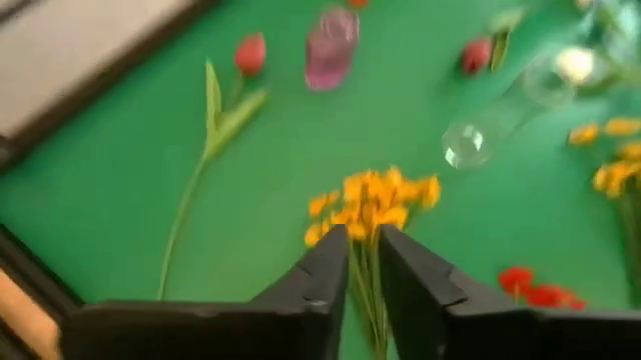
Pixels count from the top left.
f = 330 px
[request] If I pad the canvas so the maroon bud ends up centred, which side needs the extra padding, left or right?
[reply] Right
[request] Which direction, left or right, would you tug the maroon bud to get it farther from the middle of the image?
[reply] Right
